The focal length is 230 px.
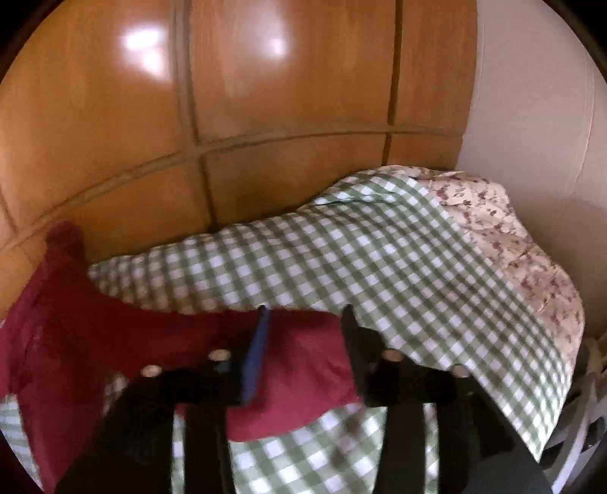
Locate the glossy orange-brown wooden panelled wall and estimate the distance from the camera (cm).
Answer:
[266, 94], 30.1 cm

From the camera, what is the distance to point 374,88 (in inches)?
14.56

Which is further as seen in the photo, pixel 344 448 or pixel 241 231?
pixel 241 231

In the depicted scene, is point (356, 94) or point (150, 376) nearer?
point (150, 376)

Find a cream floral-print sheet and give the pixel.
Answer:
(505, 227)

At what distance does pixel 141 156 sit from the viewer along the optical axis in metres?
0.26

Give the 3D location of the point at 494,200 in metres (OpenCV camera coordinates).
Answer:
(0.463, -0.134, 0.416)

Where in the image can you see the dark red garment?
(76, 334)

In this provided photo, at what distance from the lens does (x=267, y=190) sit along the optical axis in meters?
0.40

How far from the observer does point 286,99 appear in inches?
12.56

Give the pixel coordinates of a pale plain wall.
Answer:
[531,113]

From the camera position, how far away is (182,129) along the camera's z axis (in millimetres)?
273

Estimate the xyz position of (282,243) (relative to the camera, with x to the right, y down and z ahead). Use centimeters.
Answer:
(-2.8, -1.7, 31.8)

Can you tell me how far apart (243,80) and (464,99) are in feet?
2.28

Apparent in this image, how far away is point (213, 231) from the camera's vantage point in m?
0.40

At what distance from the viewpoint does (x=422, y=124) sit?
48.1 cm

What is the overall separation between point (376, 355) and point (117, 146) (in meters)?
0.39

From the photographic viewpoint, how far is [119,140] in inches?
9.00

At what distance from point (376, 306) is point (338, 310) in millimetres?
47

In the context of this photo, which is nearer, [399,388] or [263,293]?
[399,388]

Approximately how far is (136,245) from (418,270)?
0.45 m

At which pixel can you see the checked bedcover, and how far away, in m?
[379,258], 0.309 m
